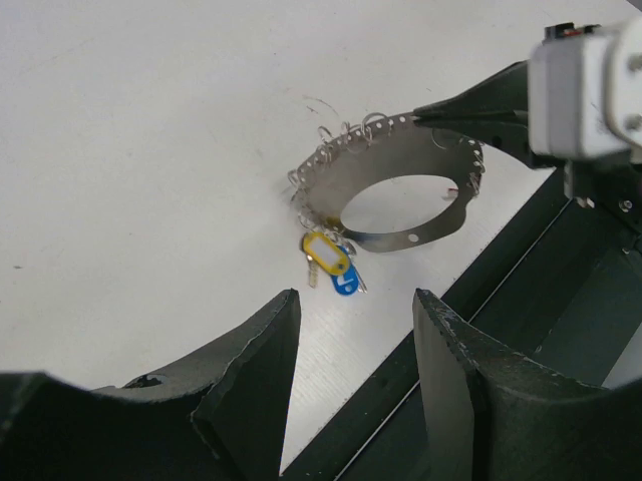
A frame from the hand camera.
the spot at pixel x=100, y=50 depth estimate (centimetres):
48.2
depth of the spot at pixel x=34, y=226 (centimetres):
40.2
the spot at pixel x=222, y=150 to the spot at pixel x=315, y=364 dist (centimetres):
22.8
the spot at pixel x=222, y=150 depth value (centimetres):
44.5
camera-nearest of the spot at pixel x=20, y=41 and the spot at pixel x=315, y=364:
spot at pixel x=315, y=364
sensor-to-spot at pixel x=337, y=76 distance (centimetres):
49.4
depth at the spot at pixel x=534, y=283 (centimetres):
41.5
